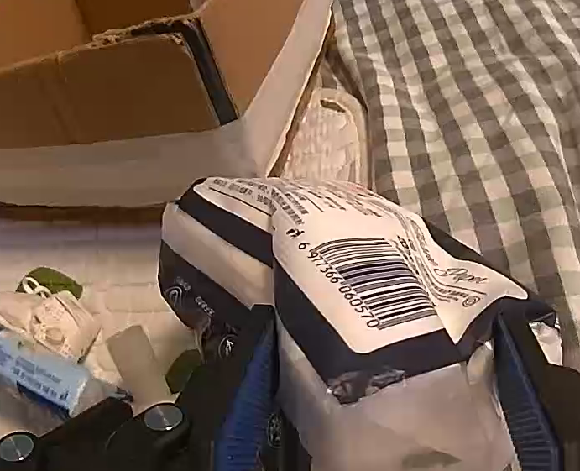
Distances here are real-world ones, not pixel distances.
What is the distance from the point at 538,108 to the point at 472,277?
144 mm

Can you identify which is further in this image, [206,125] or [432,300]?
[206,125]

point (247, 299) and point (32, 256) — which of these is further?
point (32, 256)

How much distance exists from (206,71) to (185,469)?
0.509 ft

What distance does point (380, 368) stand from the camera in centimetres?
9.4

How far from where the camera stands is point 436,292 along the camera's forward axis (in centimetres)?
10.9

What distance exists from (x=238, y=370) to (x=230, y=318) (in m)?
0.055

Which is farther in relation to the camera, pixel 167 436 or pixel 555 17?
pixel 555 17

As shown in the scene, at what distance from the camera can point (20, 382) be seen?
18.3 cm

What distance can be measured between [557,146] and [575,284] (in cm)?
7.1

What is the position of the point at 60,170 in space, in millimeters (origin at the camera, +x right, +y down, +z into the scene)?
(-119, -30, 246)

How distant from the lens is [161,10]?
369 mm

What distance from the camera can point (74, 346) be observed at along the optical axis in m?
0.233

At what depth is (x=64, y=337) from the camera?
234 millimetres

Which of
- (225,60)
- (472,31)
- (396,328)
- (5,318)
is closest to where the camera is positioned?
(396,328)

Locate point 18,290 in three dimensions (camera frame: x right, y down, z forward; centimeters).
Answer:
(-15.9, 3.5, 27.2)

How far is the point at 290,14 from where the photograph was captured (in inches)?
10.36

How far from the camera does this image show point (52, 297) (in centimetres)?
25.2

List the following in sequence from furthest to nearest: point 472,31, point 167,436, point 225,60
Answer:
point 472,31 > point 225,60 > point 167,436

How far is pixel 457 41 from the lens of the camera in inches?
11.10

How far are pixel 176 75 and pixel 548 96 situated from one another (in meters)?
0.173

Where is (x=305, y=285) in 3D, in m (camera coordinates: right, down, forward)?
(0.003, 0.011, 0.111)

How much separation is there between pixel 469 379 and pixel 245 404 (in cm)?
4.6
